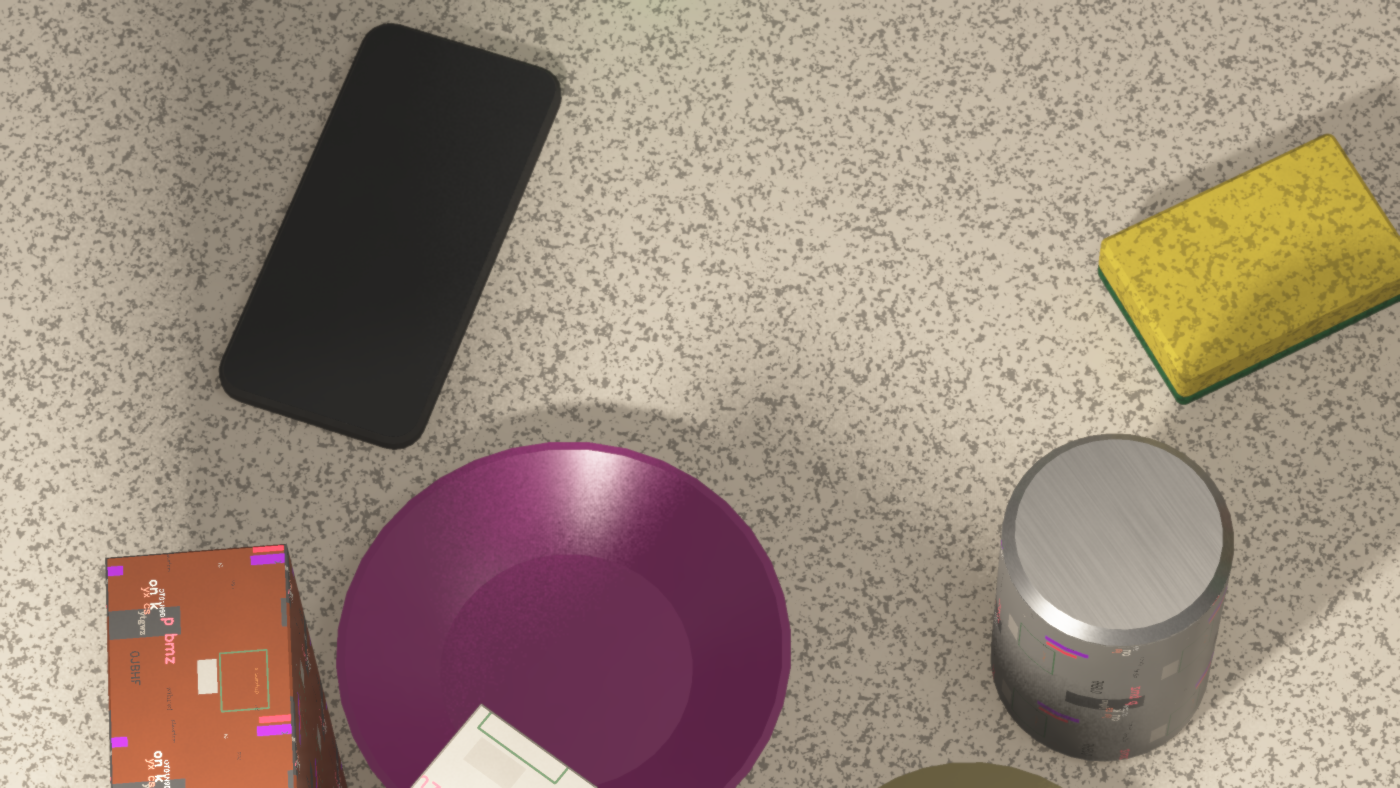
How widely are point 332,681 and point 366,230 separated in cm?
16.8

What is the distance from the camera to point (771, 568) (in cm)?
159.1

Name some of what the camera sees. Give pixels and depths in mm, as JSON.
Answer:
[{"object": "phone", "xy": [391, 236], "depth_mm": 1664}, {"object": "sponge", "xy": [1254, 268], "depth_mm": 1634}]

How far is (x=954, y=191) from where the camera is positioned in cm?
167.7

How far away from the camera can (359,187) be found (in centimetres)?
167.3

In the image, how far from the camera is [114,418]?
64.78 inches

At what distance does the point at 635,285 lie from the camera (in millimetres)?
1663

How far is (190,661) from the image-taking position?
4.504ft

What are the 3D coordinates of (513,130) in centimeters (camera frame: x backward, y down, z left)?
(-168.2, -9.4, 6.6)

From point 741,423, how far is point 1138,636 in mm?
208

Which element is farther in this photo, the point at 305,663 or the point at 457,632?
the point at 457,632

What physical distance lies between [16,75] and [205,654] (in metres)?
0.396

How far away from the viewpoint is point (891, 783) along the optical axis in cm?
155.6

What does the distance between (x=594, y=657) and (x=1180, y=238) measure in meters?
0.252

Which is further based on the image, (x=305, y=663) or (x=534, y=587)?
(x=534, y=587)

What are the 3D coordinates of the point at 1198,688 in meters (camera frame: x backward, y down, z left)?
(-1.562, 0.098, -0.165)

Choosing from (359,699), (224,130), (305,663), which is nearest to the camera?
(305,663)

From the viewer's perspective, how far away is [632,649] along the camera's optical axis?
160.0cm
